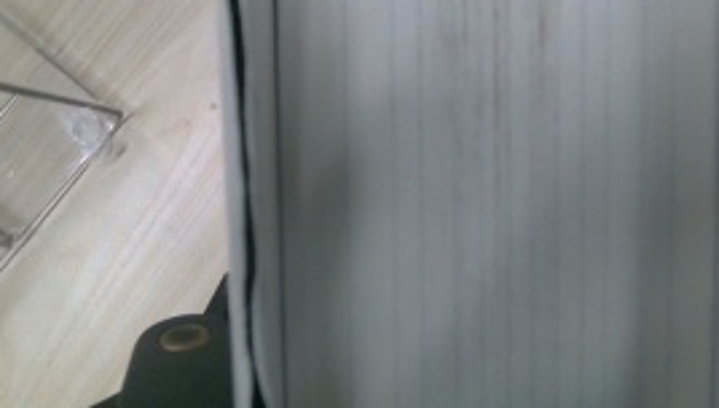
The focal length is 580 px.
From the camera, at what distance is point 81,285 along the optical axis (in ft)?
0.917

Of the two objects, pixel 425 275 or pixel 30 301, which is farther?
pixel 30 301

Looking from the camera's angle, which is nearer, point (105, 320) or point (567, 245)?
point (567, 245)

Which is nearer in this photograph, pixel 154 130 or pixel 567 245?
pixel 567 245

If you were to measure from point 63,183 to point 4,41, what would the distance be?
0.233ft

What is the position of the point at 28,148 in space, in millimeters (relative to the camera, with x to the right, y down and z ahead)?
(-156, -26, 275)

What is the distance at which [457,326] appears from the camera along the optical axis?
61 millimetres

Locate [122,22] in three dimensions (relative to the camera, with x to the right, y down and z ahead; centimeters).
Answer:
(-11.1, -8.5, 27.2)

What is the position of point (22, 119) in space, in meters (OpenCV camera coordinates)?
(-0.158, -0.040, 0.274)

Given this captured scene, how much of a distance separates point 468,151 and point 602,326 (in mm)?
23

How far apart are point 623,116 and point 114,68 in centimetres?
26.3

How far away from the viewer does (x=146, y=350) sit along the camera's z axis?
7.4cm

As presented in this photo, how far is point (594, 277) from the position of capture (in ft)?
0.195

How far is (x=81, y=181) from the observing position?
0.276 meters

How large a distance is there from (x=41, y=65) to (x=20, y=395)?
0.519 feet

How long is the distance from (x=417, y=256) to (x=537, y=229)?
0.013 m

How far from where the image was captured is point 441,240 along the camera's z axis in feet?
0.198

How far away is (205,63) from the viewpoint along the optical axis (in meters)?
0.274

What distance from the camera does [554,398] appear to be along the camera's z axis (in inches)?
2.39

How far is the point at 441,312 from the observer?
0.061 metres

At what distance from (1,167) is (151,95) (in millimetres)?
79
